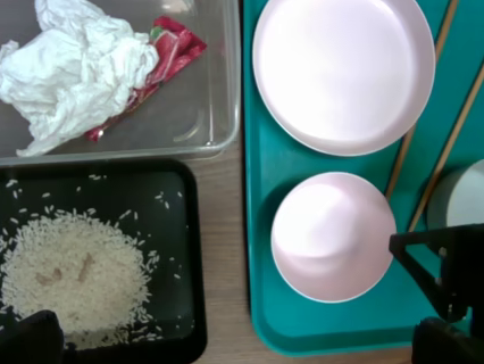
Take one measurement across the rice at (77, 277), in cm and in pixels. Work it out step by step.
True span ≈ 14.4 cm
Edge pixels: (16, 243), (151, 318)
Apparent span = √((151 − 16)² + (318 − 243)²) = 154 px
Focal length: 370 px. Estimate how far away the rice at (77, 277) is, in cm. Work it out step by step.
Depth = focal length × true span / apparent span = 370 × 14.4 / 154 = 34.6 cm
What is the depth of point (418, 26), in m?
0.367
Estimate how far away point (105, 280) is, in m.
0.353
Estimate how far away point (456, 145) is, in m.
0.399
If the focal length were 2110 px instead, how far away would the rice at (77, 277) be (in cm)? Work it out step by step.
Depth = focal length × true span / apparent span = 2110 × 14.4 / 154 = 197.3 cm
